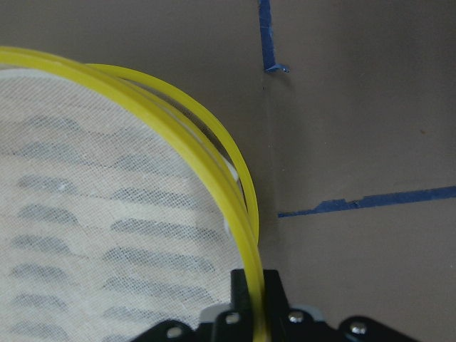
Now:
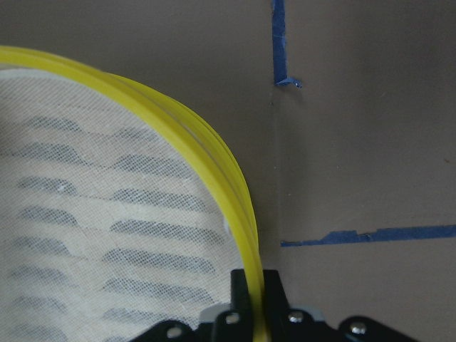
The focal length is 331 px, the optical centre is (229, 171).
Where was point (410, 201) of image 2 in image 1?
[392, 169]
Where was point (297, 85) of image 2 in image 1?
[285, 70]
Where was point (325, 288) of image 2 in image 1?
[320, 252]
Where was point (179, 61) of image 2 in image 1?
[177, 54]
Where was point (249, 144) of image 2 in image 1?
[245, 127]
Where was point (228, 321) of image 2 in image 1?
on the gripper
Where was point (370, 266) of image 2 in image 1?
[359, 231]
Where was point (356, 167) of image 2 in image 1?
[342, 142]
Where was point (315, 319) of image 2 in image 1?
on the gripper
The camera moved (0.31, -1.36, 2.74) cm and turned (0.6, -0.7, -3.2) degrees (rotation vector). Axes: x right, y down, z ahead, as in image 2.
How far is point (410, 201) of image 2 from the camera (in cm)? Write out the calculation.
Same point in image 1: (392, 169)
Lens distortion: small
Corrected for the turn = (392, 169) rotated by (-0.6, 0.7, 3.2) degrees = (397, 182)
Shift in y = 182 - 201 = -19 px
Pixels from centre = 182 - 171 = 11 px
Depth = (focal length * move down - pixels from centre * move ahead) / shift = (331 * (-1.36) - 11 * 2.74) / (-19) = (-450.16 - 30.14) / (-19) = -480.3 / (-19) = 25.3 cm
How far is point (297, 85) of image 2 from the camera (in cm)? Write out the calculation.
Same point in image 1: (285, 70)
Lens distortion: small
Corrected for the turn = (285, 70) rotated by (-0.6, 0.7, 3.2) degrees = (294, 77)
Shift in y = 77 - 85 = -8 px, too small to triangulate
Estimated depth: about 25.0 cm
